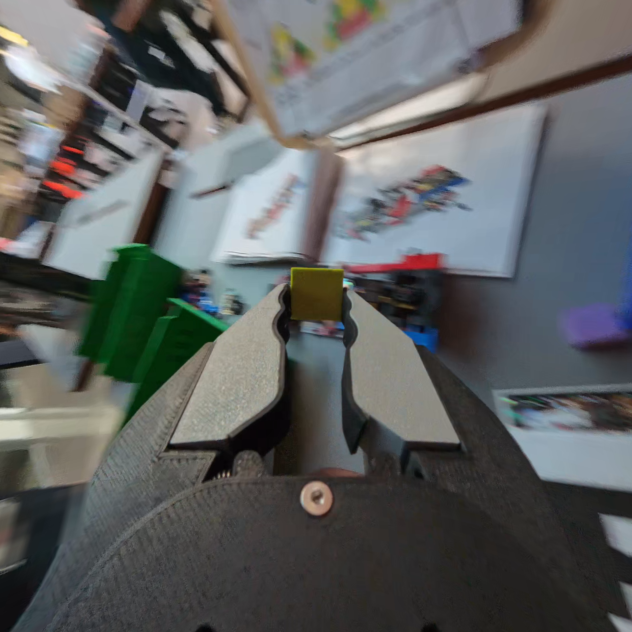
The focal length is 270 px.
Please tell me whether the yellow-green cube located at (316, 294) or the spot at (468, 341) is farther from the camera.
It would be the spot at (468, 341).
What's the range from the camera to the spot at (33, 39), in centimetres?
About 192.1 cm.
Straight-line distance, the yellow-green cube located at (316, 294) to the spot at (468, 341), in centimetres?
Estimated: 20.5 cm.
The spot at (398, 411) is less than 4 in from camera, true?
yes
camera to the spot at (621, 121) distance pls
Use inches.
Roughly 9.4 in from the viewpoint.
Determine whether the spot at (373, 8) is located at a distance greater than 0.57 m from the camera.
no
